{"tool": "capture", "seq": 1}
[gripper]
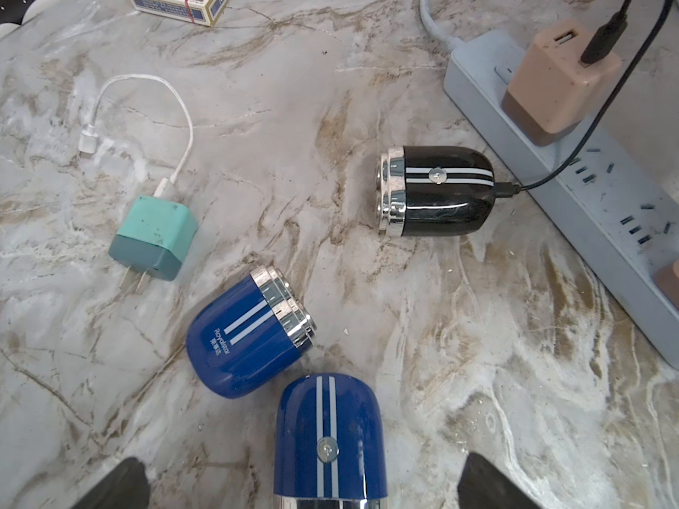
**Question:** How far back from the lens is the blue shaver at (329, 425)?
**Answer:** About 16.8 cm.

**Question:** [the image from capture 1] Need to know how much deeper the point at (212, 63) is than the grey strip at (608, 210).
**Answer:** The gap is 9.1 cm.

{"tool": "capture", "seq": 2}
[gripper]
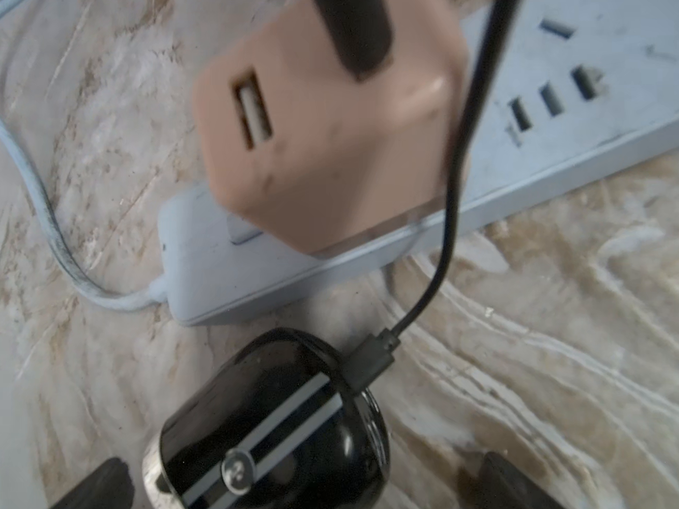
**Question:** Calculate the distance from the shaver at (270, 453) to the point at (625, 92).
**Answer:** It's about 10.7 cm.

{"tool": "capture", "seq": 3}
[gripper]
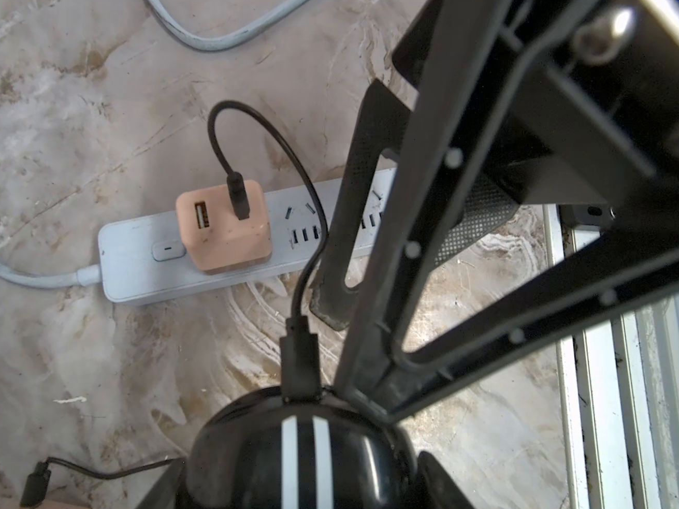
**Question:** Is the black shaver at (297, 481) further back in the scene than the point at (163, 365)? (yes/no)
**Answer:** No

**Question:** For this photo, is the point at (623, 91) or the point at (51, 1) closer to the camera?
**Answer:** Closer: the point at (623, 91)

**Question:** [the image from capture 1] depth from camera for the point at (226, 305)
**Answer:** Somewhere near 19.0 cm.

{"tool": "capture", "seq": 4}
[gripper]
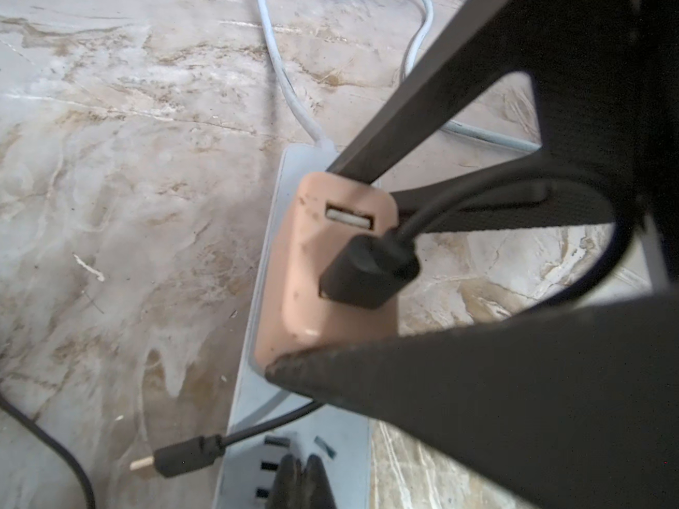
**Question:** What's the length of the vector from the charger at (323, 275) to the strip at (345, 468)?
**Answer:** About 6.0 cm, straight-line.

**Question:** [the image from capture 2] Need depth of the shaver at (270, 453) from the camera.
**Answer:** It's about 8.3 cm away.

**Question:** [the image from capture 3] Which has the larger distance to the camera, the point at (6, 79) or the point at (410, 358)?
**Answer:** That would be the point at (6, 79).

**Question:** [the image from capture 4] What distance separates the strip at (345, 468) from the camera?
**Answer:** 9.7 cm or so.

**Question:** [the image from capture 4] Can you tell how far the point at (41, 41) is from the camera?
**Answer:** About 20.4 cm.

